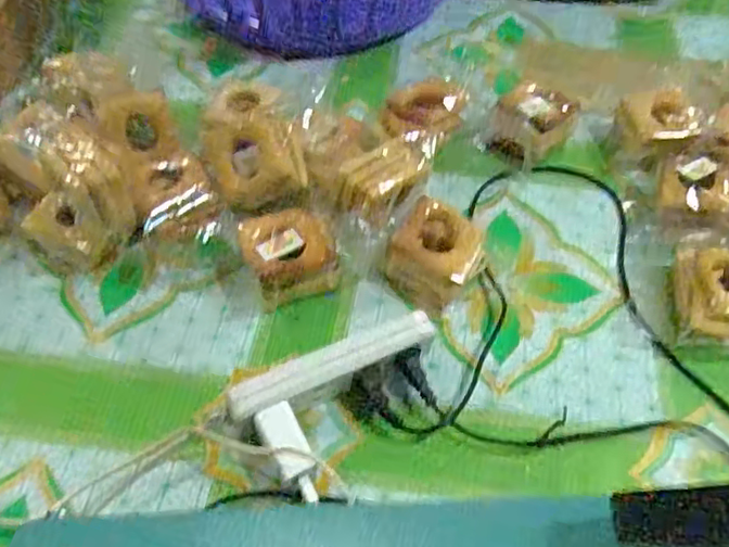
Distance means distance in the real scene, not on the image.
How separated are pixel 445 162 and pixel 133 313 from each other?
0.291m

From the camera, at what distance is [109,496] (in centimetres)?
44.2

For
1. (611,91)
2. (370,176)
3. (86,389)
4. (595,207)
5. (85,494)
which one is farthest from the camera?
(611,91)

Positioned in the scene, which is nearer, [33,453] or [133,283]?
[33,453]

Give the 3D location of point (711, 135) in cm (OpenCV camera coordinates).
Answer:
(29.3, -11.7, 58.0)

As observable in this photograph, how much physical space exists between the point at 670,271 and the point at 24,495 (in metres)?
0.484

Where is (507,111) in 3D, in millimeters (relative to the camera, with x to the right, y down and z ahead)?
(128, -145, 619)

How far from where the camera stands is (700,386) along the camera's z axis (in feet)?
1.628

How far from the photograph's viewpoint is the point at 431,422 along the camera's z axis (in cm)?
47.1

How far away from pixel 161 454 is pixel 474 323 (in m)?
0.242

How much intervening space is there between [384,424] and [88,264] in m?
0.263

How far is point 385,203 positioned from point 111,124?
240 millimetres

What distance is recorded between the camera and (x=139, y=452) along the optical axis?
459 mm

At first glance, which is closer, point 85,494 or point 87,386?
point 85,494

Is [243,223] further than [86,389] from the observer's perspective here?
Yes

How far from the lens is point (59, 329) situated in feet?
1.716

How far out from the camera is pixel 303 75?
0.699 meters

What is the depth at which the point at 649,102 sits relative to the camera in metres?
0.629

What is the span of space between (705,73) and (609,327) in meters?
0.332

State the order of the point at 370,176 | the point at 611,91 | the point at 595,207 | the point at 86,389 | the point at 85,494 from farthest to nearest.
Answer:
the point at 611,91 > the point at 595,207 > the point at 370,176 > the point at 86,389 > the point at 85,494

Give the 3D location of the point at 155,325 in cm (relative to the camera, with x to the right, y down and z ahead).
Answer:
(-15.8, 3.9, 52.8)

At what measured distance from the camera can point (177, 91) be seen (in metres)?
0.685

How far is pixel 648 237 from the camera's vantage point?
55.8cm
